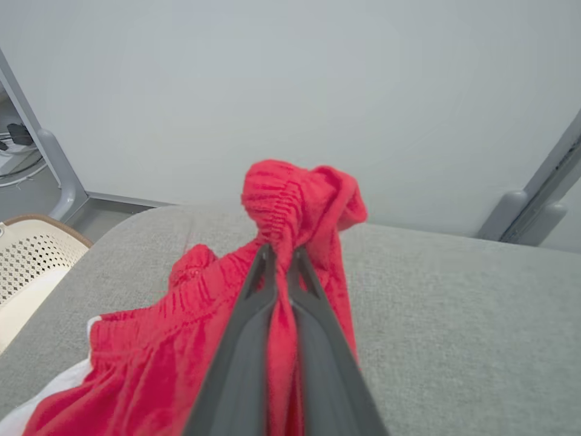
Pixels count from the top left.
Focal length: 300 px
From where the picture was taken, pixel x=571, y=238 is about fifty-seven centimetres away.
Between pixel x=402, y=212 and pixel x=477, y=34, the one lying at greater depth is pixel x=402, y=212.
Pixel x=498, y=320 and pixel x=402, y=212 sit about forty-three centimetres from each other.
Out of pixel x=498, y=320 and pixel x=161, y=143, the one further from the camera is pixel x=161, y=143.
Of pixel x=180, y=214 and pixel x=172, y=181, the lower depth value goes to pixel x=180, y=214.
